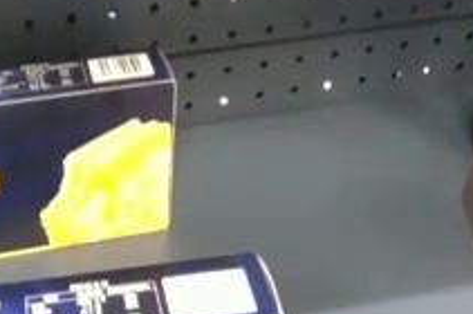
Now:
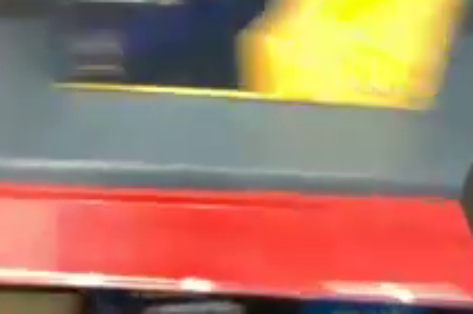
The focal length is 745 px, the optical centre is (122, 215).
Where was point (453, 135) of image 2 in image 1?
out of view
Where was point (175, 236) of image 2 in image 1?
out of view
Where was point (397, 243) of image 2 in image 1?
out of view
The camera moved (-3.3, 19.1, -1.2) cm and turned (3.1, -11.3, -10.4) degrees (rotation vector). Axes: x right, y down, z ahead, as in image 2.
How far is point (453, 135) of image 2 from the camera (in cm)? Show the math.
Same point in image 1: out of view, so can't triangulate
Depth ≈ 31.1 cm
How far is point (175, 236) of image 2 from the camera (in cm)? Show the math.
Same point in image 1: out of view, so can't triangulate
Depth ≈ 29.4 cm
